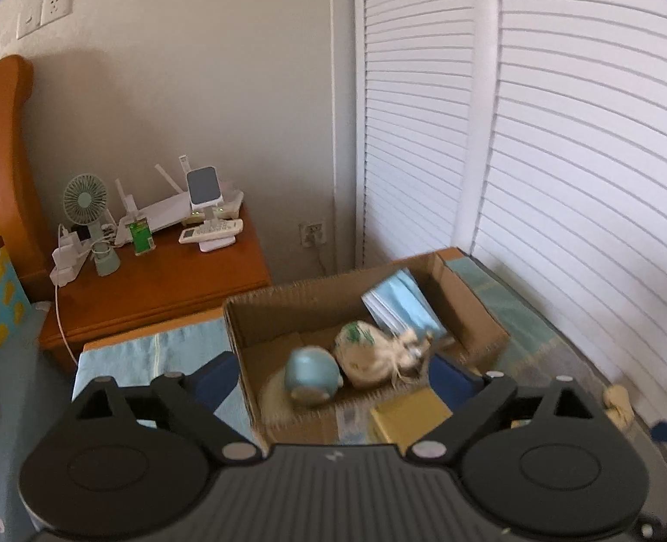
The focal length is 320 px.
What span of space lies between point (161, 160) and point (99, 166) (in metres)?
0.173

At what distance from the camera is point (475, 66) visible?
0.344m

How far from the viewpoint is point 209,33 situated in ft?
1.887

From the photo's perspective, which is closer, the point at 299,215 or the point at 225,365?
the point at 225,365

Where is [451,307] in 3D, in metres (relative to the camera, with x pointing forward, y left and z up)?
(0.321, -0.124, -0.038)

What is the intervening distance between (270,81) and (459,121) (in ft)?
1.631

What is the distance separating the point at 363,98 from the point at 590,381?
2.534 ft

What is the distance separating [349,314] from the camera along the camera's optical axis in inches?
13.22

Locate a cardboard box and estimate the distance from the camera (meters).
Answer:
(468, 318), 0.296 meters

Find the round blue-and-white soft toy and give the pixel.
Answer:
(312, 376)

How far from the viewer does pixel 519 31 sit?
25.8 cm

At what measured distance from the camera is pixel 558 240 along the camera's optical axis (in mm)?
316

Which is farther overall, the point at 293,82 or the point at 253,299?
the point at 293,82

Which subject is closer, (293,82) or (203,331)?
(203,331)

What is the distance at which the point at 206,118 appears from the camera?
27.30 inches

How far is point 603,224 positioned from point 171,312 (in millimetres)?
602

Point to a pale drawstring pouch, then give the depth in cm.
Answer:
(368, 357), 27.9 cm

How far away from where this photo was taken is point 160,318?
0.467 m

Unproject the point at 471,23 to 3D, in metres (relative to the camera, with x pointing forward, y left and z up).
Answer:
(0.344, -0.207, 0.375)

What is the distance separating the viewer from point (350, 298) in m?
0.327
